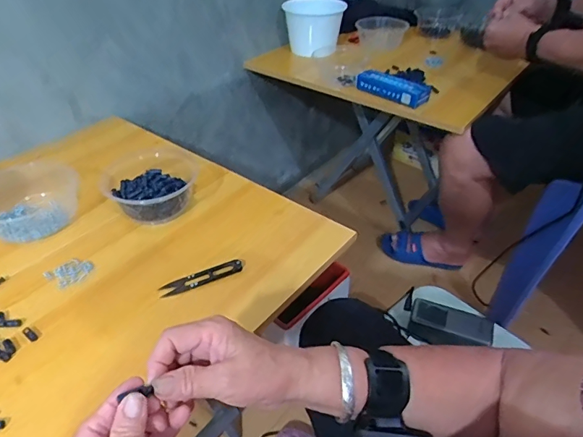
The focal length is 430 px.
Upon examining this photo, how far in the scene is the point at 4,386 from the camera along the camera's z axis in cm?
41.8

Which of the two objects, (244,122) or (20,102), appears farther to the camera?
(244,122)

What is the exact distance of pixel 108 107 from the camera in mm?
807

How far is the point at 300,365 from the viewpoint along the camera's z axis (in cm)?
31.4

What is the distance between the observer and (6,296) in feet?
1.642

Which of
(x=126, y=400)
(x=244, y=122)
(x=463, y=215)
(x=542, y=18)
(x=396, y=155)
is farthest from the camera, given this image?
(x=396, y=155)

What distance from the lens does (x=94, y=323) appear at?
47.9 centimetres

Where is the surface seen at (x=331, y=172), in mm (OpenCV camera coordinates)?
(139, -159, 1488)

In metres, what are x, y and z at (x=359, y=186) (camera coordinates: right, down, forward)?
(0.201, -0.096, 1.279)

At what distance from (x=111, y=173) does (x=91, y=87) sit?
0.215 metres

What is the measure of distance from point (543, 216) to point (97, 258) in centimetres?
78.2

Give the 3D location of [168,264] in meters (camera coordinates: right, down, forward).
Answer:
(-0.153, 0.057, 0.533)

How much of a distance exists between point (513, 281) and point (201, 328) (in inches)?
33.61

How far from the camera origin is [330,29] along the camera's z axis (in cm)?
93.4

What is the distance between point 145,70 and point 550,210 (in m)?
0.820

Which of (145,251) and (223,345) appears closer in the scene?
(223,345)

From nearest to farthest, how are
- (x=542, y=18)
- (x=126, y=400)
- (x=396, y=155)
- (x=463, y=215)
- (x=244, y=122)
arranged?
(x=126, y=400)
(x=542, y=18)
(x=463, y=215)
(x=244, y=122)
(x=396, y=155)

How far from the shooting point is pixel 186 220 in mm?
598

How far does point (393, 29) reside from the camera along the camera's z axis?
3.032ft

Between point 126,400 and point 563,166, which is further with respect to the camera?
point 563,166

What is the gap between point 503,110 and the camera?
0.819 m

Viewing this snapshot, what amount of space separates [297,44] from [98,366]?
834mm

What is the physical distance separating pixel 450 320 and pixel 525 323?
42.1 centimetres
